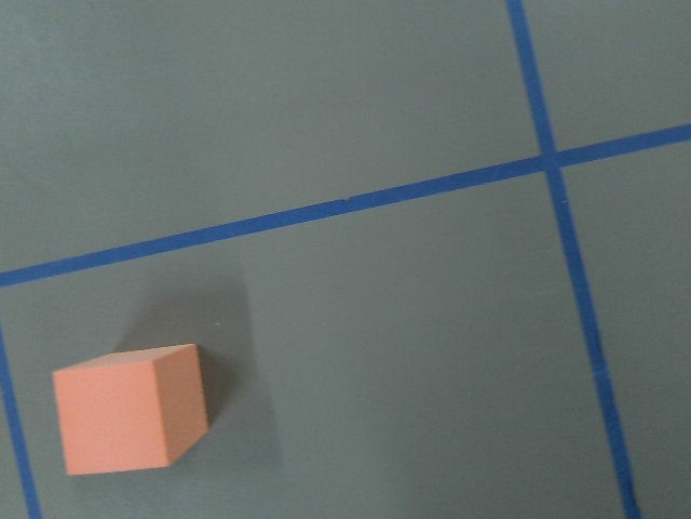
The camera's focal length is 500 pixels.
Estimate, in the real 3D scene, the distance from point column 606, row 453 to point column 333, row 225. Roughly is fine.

216 millimetres

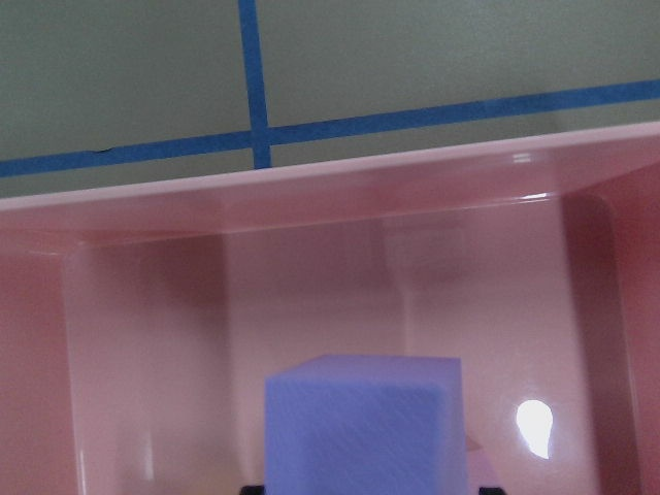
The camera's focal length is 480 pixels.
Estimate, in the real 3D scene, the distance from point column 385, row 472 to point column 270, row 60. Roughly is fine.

222 millimetres

